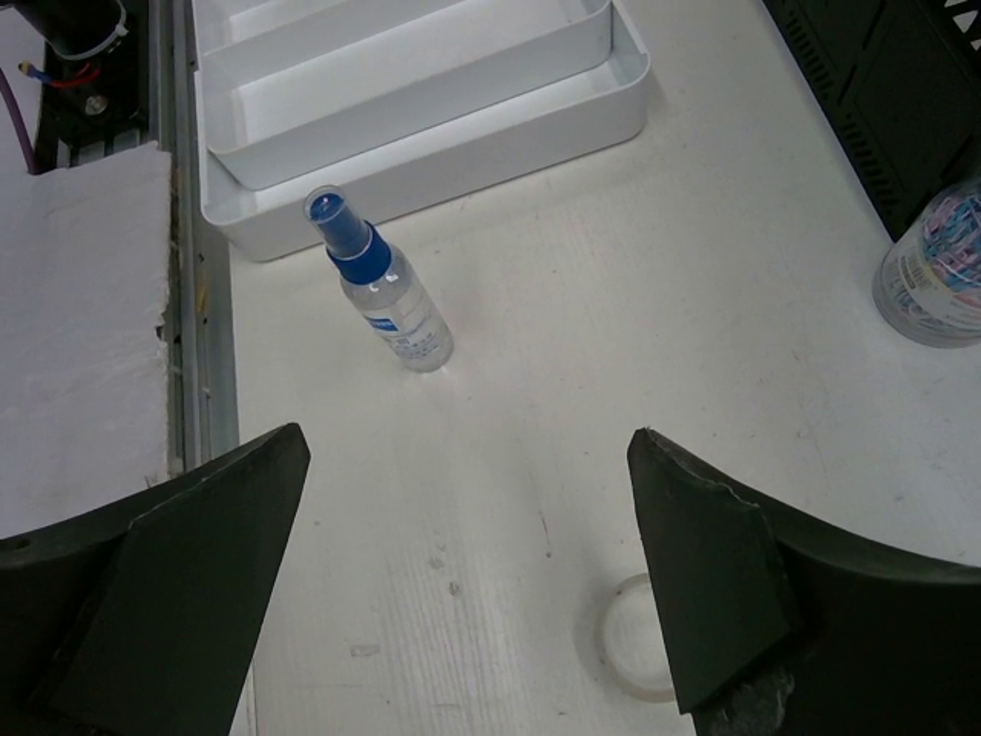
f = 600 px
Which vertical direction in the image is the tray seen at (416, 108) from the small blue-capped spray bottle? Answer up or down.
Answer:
up
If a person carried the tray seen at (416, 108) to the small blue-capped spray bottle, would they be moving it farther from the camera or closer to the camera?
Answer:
closer
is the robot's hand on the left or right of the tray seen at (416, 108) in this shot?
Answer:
right
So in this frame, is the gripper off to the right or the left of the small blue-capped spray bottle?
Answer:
right
